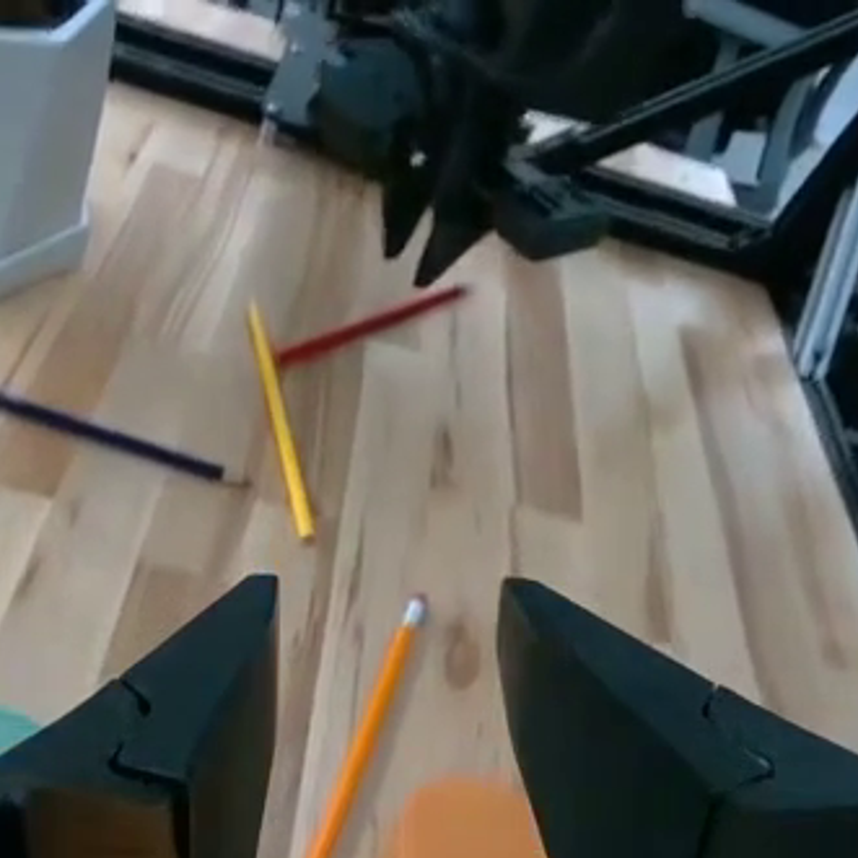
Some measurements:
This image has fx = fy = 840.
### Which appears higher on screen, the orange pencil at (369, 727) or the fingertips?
the fingertips

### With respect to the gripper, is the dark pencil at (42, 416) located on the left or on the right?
left

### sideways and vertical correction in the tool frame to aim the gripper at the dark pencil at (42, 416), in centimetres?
left: 15.0, down: 5.7

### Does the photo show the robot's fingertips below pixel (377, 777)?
no

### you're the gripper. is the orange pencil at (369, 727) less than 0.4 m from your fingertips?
yes

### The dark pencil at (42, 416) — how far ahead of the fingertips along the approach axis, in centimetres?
29.6

